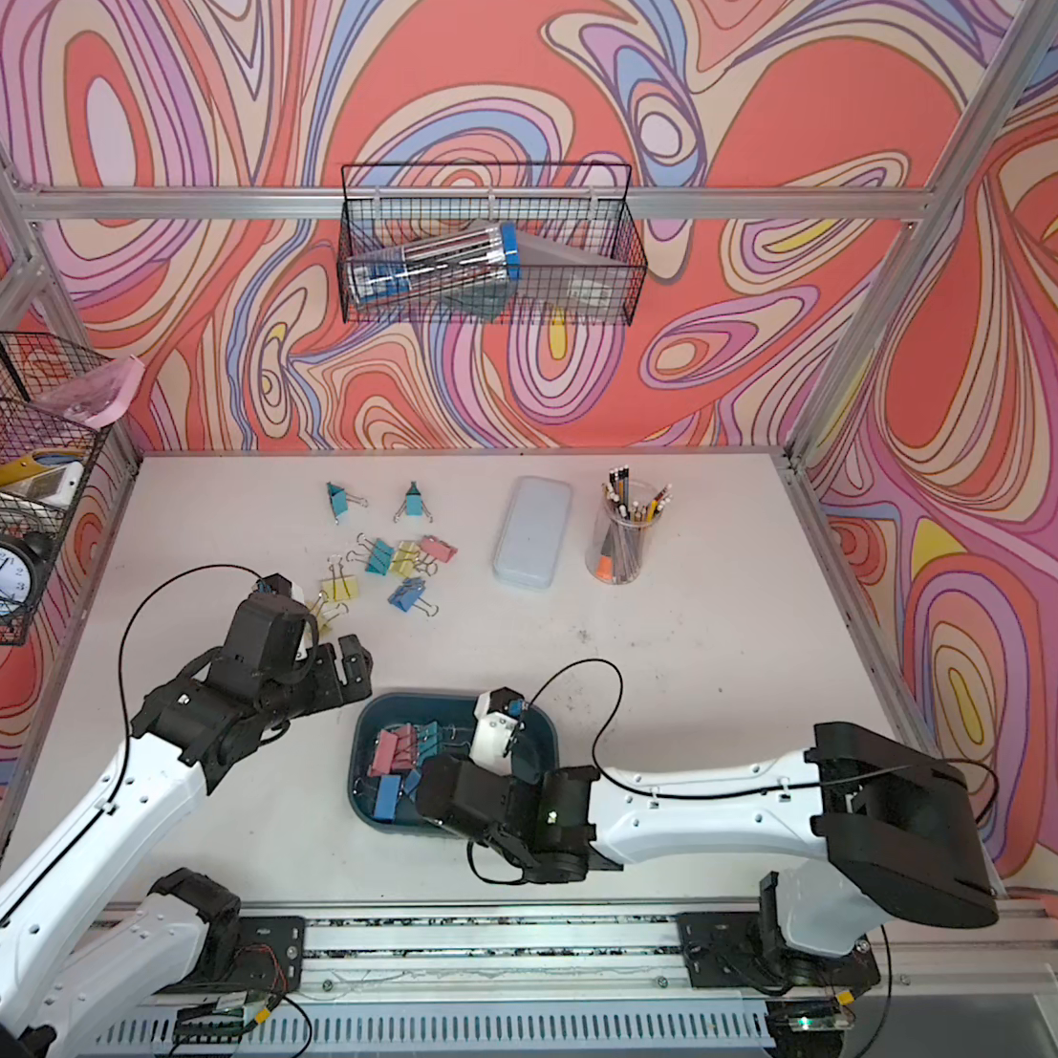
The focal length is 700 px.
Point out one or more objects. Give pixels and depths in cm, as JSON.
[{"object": "pink binder clip", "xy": [442, 552], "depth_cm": 107.9}, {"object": "clear pen cup", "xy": [627, 512], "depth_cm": 93.2}, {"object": "yellow white box in basket", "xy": [54, 479], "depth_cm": 75.3}, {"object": "pink item in basket", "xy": [97, 397], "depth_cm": 78.6}]
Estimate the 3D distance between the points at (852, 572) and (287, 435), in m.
0.963
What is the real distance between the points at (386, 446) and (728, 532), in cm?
59.3
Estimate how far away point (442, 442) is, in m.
1.255
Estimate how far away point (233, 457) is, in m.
1.263
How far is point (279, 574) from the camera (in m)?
0.732
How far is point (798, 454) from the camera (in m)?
1.254
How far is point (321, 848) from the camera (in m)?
0.825
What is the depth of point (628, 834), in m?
0.537
